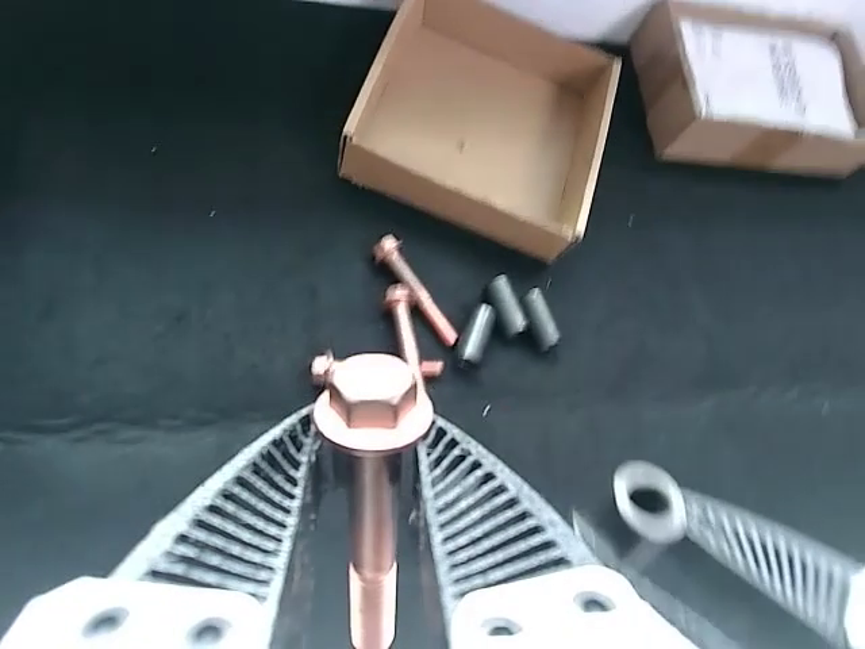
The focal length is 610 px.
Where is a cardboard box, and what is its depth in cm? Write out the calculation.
Location: (460, 202)
Edges: (369, 71), (599, 166)
Size in the image = sqrt((599 - 369)^2 + (166 - 71)^2) = 249 px
True size: about 15.5 cm
Distance = focal length * true size / size in the image = 610 * 15.5 / 249 = 38.0 cm
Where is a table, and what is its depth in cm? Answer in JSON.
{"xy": [164, 203], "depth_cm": 34.3}
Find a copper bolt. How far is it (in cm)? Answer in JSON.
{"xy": [372, 400], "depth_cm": 11.5}
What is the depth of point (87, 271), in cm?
31.9
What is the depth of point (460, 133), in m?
0.414
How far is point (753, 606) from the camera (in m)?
0.367
